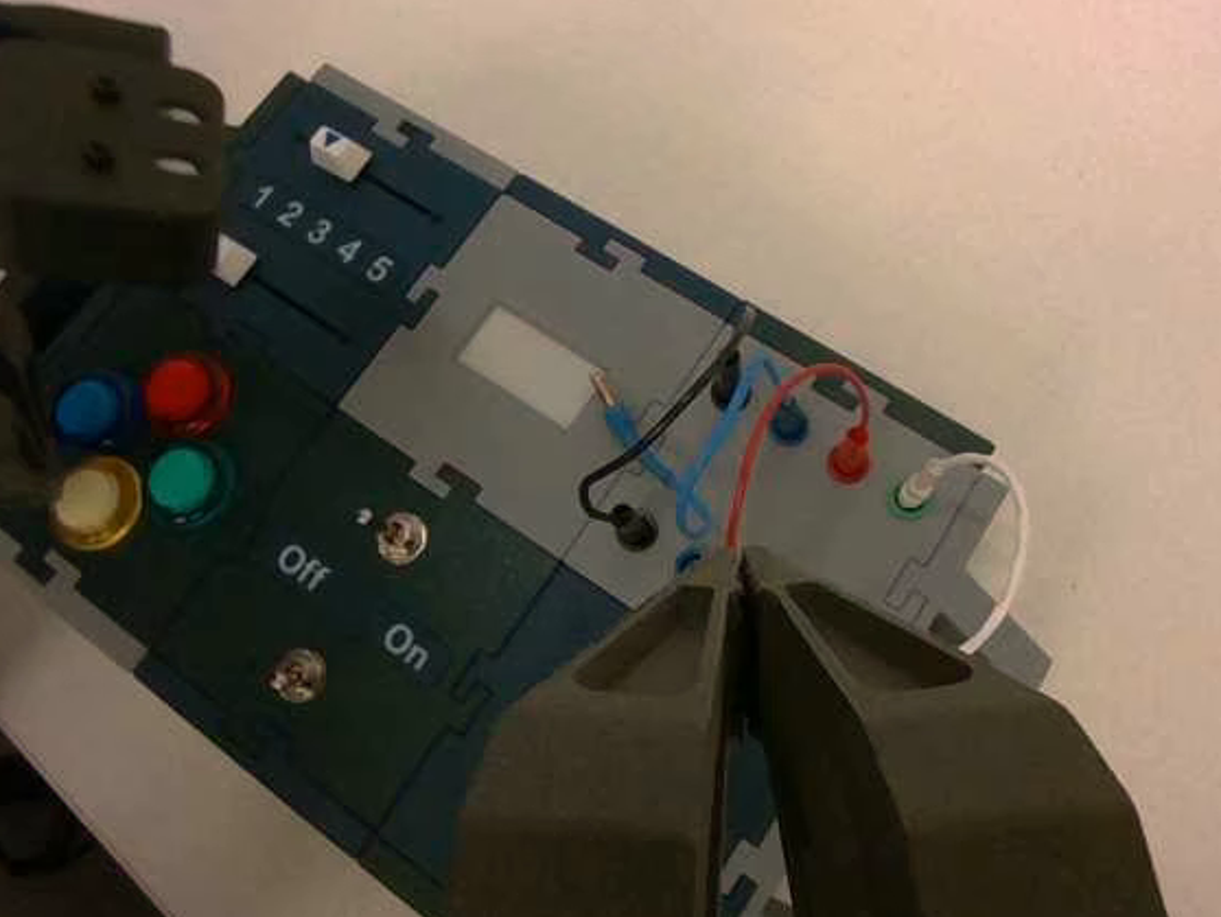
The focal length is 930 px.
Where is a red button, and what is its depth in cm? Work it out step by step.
Location: (187, 381)
Edges: (145, 395), (230, 395)
Span in the image = 230 - 145 = 85 px
Physical span: about 2.8 cm
Distance = focal length * physical span / span in the image = 930 * 2.8 / 85 = 30.6 cm
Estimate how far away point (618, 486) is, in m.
0.308
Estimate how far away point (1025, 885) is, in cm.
6.9
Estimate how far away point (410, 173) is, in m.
0.350
